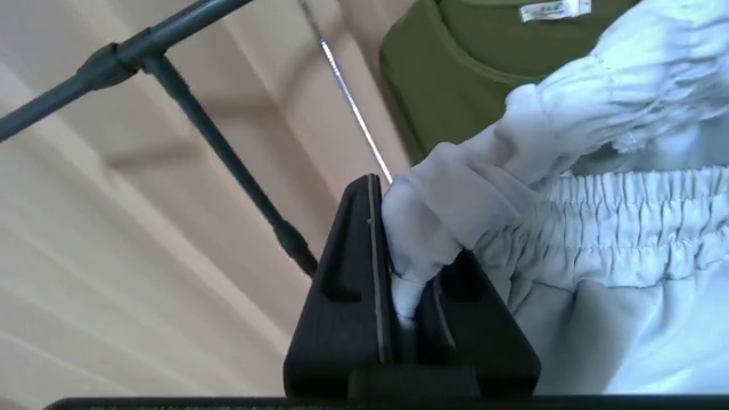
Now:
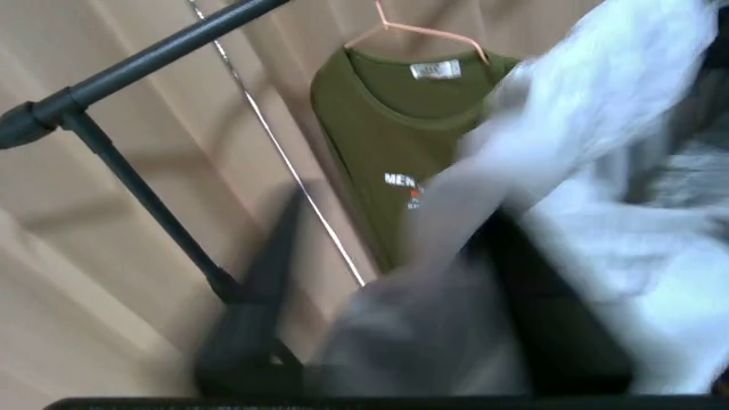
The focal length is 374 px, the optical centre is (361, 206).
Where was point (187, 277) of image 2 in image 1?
[255, 227]
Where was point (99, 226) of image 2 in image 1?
[174, 168]
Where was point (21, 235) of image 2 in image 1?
[106, 172]
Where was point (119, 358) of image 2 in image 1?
[189, 291]
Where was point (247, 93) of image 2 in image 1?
[322, 39]
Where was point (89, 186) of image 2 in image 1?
[165, 129]
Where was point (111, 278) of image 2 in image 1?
[183, 218]
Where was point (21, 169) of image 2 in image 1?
[106, 109]
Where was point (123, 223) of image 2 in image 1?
[195, 167]
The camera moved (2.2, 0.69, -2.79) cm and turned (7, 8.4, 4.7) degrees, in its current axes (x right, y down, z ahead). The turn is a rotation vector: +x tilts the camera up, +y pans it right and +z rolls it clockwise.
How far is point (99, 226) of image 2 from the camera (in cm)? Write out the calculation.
Match in image 1: (174, 168)
Lens distortion: small
Corrected for the turn = (174, 168) rotated by (-7, -8.4, -4.7) degrees = (99, 232)
Disparity in y = 232 - 226 = 6 px, too small to triangulate
Depth by eye ≈ 57.7 cm
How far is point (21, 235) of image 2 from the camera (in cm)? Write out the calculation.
Match in image 1: (106, 172)
Lens distortion: small
Corrected for the turn = (106, 172) rotated by (-7, -8.4, -4.7) degrees = (16, 242)
Disparity in y = 242 - 235 = 7 px, too small to triangulate
Depth by eye ≈ 56.2 cm
